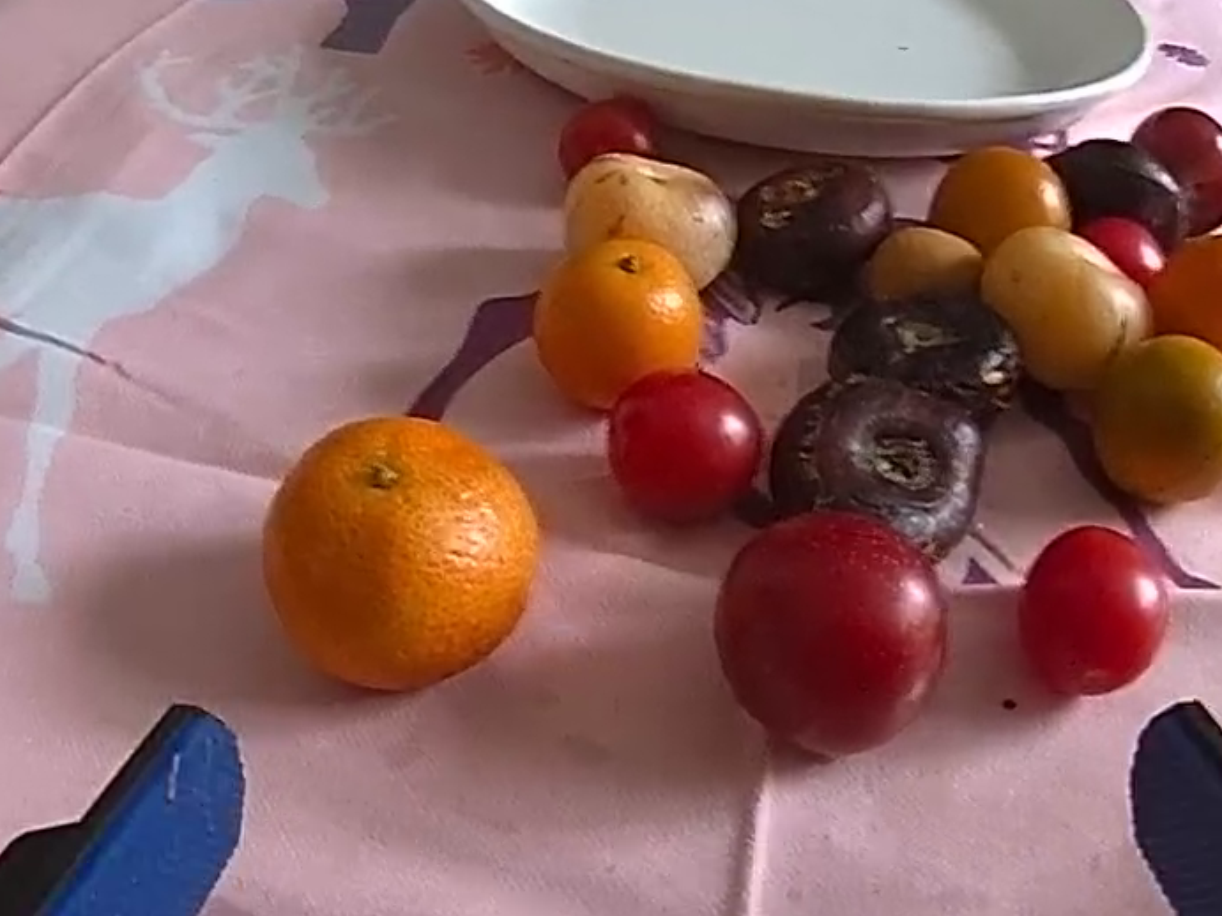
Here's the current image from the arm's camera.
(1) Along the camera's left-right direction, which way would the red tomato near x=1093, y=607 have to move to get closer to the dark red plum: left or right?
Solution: left
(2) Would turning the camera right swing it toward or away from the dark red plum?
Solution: toward
